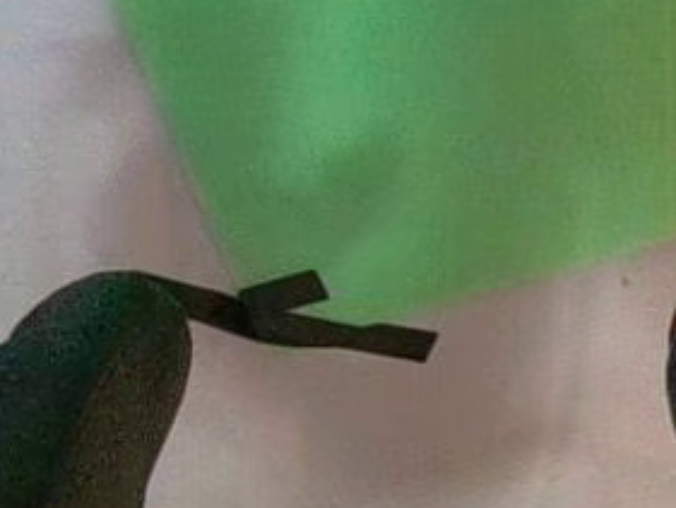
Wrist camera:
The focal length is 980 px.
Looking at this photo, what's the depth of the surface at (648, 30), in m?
About 0.299m
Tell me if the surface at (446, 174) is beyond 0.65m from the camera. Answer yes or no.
No
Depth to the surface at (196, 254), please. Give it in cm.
About 33.5cm
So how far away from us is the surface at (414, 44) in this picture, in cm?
About 29.2cm
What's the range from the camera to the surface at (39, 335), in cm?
About 8.2cm
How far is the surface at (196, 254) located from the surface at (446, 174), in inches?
About 3.5in
